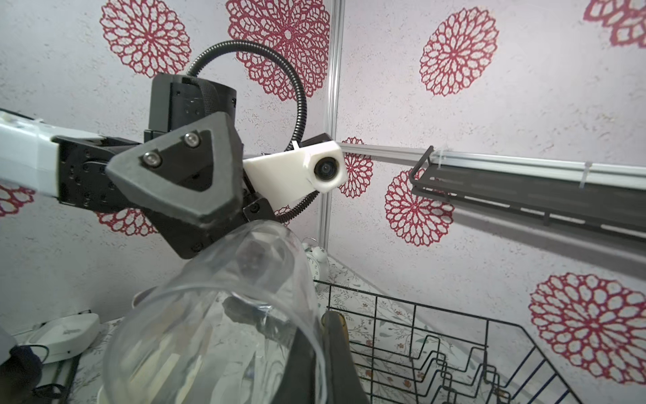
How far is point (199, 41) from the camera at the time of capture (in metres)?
0.60

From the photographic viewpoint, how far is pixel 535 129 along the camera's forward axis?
1.415ft

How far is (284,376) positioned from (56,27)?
2.473 feet

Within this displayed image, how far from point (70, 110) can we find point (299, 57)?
614mm

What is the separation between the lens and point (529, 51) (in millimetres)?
426

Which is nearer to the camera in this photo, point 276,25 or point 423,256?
point 423,256

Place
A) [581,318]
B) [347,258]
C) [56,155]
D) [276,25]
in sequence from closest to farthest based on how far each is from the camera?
[56,155] → [581,318] → [276,25] → [347,258]

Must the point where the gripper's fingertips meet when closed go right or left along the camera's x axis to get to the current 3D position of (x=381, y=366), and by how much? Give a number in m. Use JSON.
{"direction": "right", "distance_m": 0.131}

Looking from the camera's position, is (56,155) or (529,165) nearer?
(56,155)

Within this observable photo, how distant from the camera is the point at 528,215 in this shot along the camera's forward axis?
1.246ft

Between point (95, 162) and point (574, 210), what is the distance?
1.919 ft

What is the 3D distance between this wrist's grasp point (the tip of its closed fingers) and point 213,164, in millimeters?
91

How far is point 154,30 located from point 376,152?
0.65 meters

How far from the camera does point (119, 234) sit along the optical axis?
0.59 meters

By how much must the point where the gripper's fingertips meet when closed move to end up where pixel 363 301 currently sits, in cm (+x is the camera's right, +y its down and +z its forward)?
(12.8, 23.9, 58.2)

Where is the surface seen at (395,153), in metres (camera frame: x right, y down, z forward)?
(0.218, -0.122, 0.658)

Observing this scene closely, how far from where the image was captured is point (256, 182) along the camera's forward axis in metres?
0.18

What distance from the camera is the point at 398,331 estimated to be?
578 millimetres

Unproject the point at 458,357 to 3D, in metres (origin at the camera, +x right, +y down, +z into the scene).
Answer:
(0.315, 0.339, 0.514)

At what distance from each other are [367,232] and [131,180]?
750 mm

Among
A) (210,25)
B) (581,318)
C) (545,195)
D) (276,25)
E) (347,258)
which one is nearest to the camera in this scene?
(545,195)

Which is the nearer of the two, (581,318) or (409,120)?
(581,318)

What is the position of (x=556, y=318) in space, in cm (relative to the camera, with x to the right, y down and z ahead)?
(45.7, 21.8, 43.6)

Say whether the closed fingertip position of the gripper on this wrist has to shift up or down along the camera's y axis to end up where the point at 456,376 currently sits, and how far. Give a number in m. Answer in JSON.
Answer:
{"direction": "down", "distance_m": 0.298}

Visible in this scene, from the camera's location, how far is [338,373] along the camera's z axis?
0.06 metres

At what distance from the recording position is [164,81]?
16.4 centimetres

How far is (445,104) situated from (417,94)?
0.277 ft
